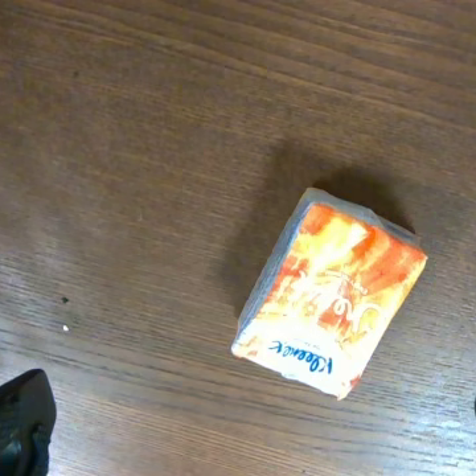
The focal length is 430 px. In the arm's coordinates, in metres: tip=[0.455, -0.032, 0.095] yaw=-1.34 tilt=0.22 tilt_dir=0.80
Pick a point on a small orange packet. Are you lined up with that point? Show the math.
Small orange packet: pixel (341, 271)
Spot straight below the gripper: (289, 273)
Gap right in the picture ≈ 0.020 m
Gap up in the picture ≈ 0.001 m
Picture right, in the arm's axes = (cos(yaw), sin(yaw)) = (cos(-1.34), sin(-1.34)) = (0.229, -0.973)
Picture up, in the arm's axes = (-sin(yaw), cos(yaw)) = (0.973, 0.229)
Move = gap right × picture right + gap up × picture up = 0.020 × (0.229, -0.973) + 0.001 × (0.973, 0.229) = (0.006, -0.019) m
Goal = tip + move = (0.455, -0.032) + (0.006, -0.019) = (0.461, -0.051) m
Distance to move = √(0.006² + (-0.019)²) = 0.01992 m
Lined up (within 0.02 m)? 0.01992 < 0.02, so yes
